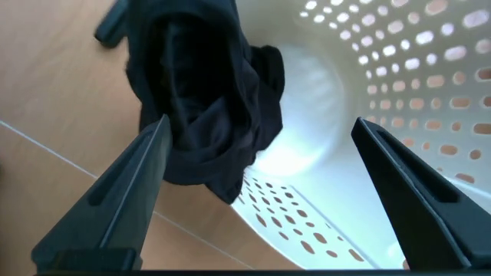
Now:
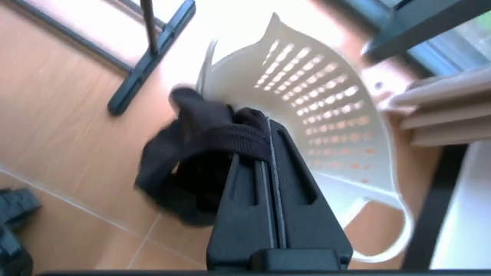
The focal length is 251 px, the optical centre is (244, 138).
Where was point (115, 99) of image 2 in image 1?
[105, 24]
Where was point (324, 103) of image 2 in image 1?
[411, 44]
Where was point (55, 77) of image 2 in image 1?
out of view
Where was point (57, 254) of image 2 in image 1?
[41, 211]
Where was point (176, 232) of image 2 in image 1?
[180, 203]
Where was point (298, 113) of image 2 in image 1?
[361, 60]
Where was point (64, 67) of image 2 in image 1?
out of view
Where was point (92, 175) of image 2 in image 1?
[80, 122]
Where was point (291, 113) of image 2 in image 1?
[349, 61]
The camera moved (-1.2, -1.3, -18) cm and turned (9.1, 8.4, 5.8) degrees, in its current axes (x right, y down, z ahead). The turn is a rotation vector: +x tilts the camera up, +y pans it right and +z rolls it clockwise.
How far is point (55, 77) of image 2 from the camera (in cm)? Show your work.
Match in image 1: out of view, so can't triangulate
Estimated depth ≈ 58.9 cm
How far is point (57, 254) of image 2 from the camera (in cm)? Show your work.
Match in image 1: (41, 211)
Lens distortion: small
With the camera's turn undone = (41, 211) rotated by (-9.1, -8.4, -5.8) degrees = (-35, 300)
Parallax in x = -35 − 57 = -92 px
Pixels from centre = -35 − 244 = -279 px
Depth = (focal length × move right − pixels from centre × move ahead) / parallax = (251 × (-1.2) − (-279) × (-18)) / (-92) = (-301.2 − 5022) / (-92) = -5323.2 / (-92) = 57.9 cm
